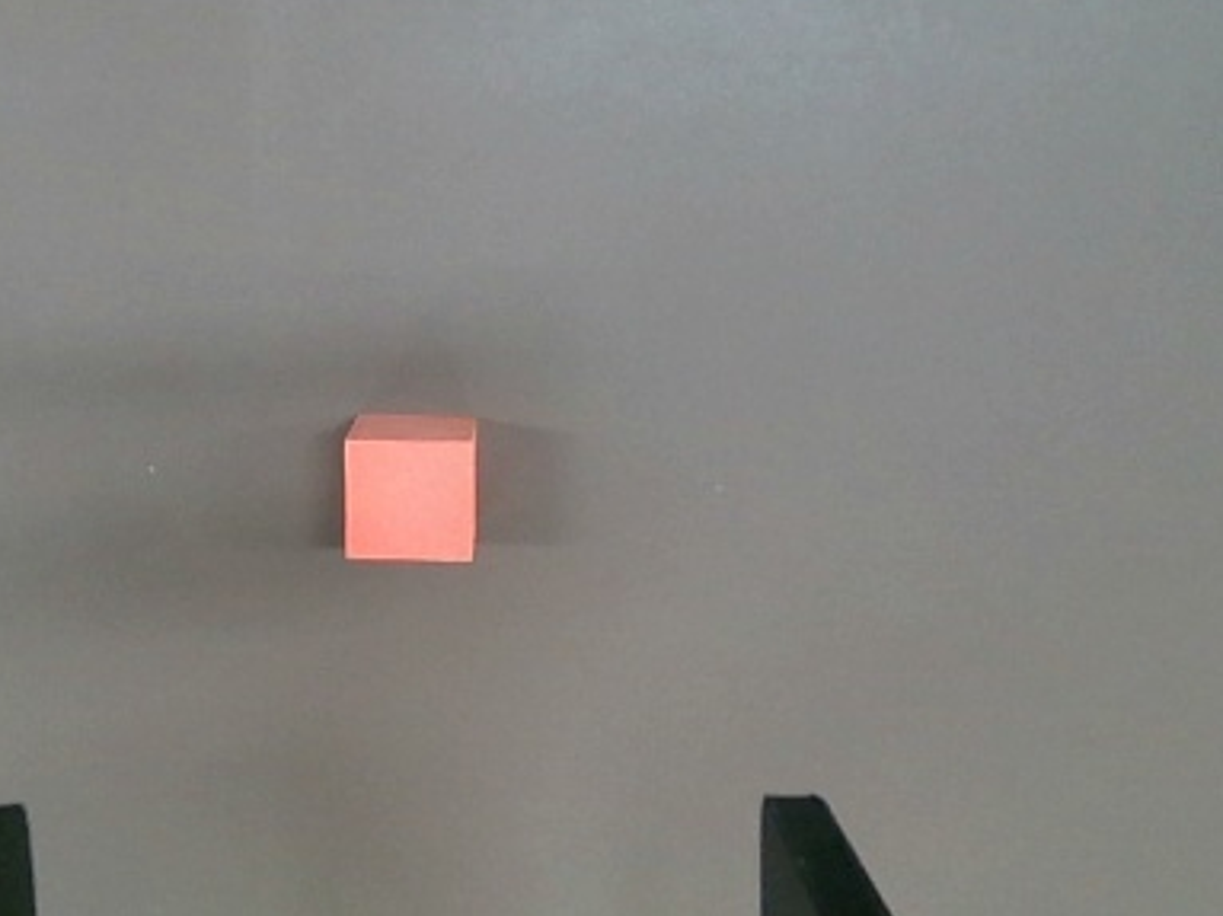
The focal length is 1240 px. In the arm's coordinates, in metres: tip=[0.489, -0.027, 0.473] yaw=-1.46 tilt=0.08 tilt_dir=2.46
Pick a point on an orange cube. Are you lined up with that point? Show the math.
Orange cube: at (413, 464)
Spot straight below the gripper: (500, 330)
Error right in the image ≈ -0.040 m
Error up in the image ≈ -0.056 m
Image right, in the arm's axes = (cos(yaw), sin(yaw)) = (cos(-1.46), sin(-1.46)) = (0.111, -0.994)
Image up, in the arm's axes = (-sin(yaw), cos(yaw)) = (0.994, 0.111)
Move = error right * image right + error up * image up = -0.040 * (0.111, -0.994) + (-0.056) * (0.994, 0.111) = (-0.060, 0.034) m
Target = tip + move = (0.489, -0.027) + (-0.060, 0.034) = (0.429, 0.007) m
Distance to move = sqrt((-0.060)^2 + 0.034^2) = 0.069 m
Lined up (within 0.02 m)? 0.069 >= 0.02, so no
